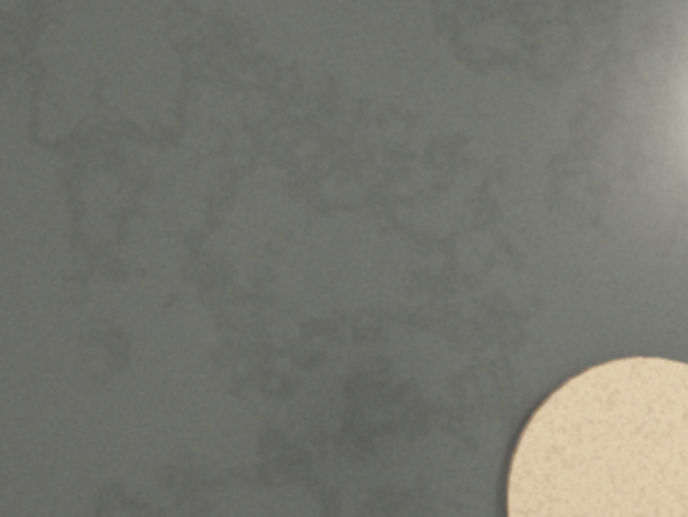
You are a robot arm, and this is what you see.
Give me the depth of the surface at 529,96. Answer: 24.9 cm
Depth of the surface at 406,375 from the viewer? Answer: 24.4 cm
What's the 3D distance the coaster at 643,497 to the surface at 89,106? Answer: 23.7 cm
